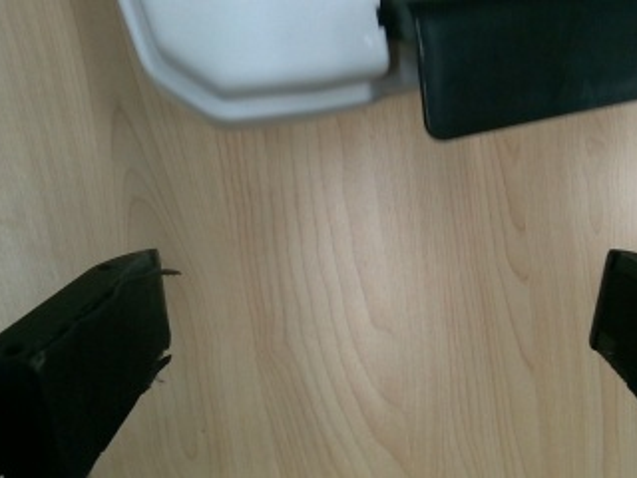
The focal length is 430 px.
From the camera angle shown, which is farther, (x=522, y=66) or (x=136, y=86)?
(x=136, y=86)

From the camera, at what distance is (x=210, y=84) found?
0.099 meters

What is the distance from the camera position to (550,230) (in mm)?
275

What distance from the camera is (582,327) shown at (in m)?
0.291

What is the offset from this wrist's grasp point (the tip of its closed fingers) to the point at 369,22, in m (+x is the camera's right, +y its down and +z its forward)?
(-0.004, -0.055, -0.015)

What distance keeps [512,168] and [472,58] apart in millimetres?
194

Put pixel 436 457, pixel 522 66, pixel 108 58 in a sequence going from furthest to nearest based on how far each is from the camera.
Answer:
1. pixel 436 457
2. pixel 108 58
3. pixel 522 66

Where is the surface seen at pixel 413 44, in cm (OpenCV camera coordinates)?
(2.1, -4.2, 9.3)

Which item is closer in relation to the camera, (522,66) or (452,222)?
(522,66)

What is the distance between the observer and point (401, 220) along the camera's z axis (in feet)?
0.844

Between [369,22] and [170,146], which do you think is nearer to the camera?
[369,22]

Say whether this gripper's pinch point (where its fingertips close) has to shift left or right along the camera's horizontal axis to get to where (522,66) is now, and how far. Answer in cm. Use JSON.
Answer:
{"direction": "right", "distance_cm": 3.0}

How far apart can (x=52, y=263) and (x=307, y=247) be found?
5.23 inches

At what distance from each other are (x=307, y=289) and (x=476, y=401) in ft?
0.465

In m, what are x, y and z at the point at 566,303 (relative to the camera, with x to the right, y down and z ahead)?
(0.170, 0.044, 0.285)

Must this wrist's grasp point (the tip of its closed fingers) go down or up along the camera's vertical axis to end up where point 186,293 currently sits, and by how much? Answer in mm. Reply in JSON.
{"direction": "down", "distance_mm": 24}

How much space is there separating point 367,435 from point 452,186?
0.167m

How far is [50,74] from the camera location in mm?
218

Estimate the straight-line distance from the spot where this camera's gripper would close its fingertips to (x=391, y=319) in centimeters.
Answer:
16.3

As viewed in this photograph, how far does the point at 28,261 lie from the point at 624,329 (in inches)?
10.04

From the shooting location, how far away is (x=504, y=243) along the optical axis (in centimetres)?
27.1

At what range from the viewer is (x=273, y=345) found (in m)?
0.256

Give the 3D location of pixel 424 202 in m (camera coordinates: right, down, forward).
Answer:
(0.065, -0.022, 0.258)

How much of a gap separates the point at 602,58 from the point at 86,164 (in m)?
0.225

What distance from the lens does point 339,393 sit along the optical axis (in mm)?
268

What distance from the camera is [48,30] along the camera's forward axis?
0.214 metres

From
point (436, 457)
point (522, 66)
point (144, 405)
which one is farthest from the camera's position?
point (436, 457)
